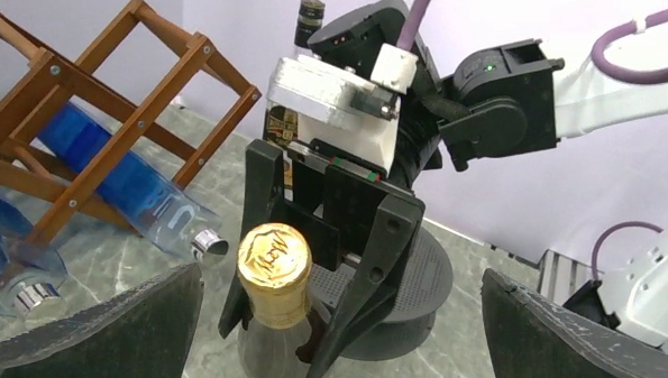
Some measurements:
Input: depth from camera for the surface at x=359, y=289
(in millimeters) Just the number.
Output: 274
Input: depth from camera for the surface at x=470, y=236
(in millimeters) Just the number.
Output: 803
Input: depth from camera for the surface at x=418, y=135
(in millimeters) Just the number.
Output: 338
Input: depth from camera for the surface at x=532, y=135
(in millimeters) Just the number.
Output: 320
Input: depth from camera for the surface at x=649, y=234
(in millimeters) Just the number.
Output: 675
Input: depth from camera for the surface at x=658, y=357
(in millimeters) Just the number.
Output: 79
